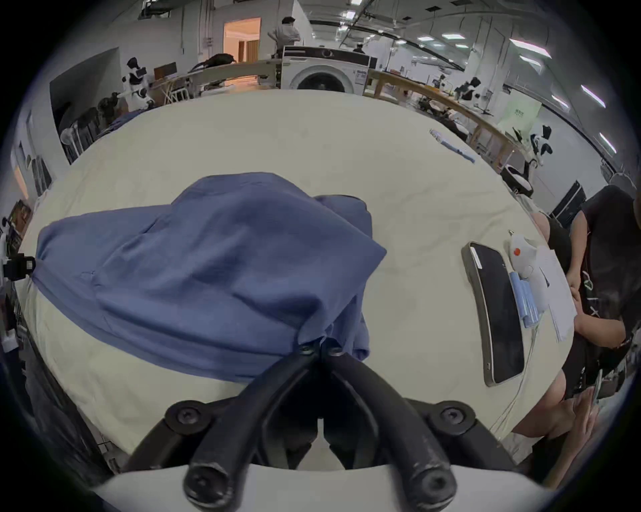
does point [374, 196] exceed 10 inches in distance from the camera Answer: no
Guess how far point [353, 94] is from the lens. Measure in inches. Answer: 27.5
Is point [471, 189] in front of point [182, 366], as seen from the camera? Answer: no
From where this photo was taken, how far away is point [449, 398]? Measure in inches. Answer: 3.8
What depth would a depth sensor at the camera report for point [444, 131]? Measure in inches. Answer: 23.0
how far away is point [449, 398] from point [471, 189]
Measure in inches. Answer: 14.5
